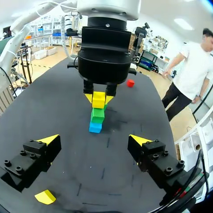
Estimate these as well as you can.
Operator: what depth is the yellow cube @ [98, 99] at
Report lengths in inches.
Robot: The yellow cube @ [98, 99] sits about 8.8 in away.
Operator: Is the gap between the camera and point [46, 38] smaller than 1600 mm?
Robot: No
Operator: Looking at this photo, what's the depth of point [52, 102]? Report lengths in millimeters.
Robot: Close to 289 mm.
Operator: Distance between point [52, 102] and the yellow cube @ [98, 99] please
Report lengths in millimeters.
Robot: The distance is about 178 mm.
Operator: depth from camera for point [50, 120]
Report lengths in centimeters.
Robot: Depth: 24.3 cm.
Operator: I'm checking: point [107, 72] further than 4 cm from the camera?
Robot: Yes
